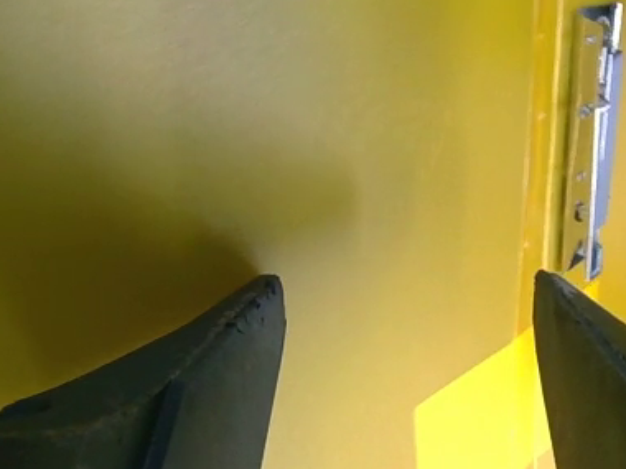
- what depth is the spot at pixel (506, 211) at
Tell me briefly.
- 20.5 cm, roughly.
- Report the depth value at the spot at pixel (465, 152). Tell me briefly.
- Approximately 18.3 cm.
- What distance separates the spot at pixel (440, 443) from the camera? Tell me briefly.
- 21.9 cm, roughly.
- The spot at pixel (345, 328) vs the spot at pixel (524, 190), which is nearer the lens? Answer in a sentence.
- The spot at pixel (345, 328) is nearer the lens.
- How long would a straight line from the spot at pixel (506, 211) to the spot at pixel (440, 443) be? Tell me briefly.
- Close to 8.3 cm.
